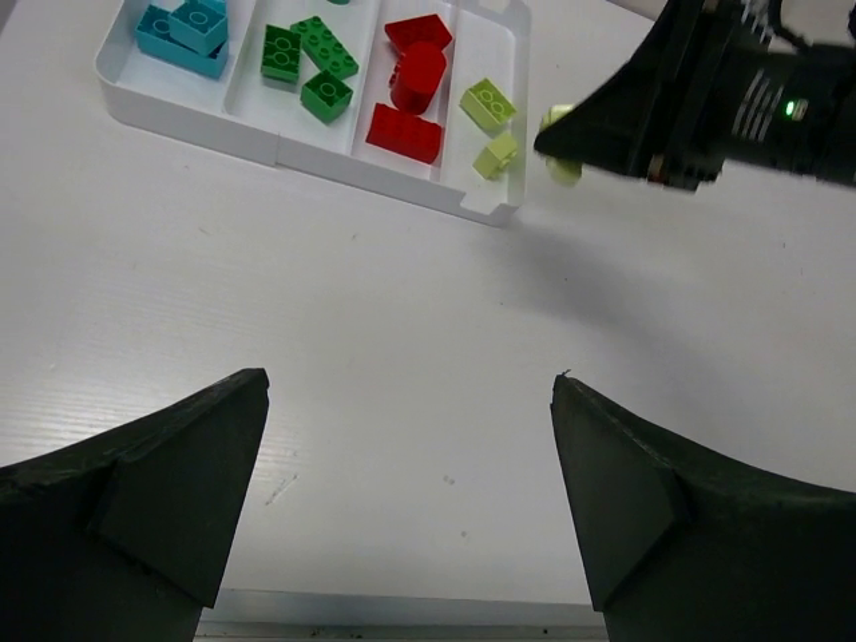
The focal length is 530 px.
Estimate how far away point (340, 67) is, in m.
0.468
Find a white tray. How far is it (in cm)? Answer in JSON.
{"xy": [233, 114], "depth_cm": 43.2}
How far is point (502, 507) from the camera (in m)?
0.411
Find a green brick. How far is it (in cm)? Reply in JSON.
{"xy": [486, 106], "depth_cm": 51.6}
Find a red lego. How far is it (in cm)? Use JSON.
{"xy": [399, 133], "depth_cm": 46.0}
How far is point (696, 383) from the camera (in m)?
0.515
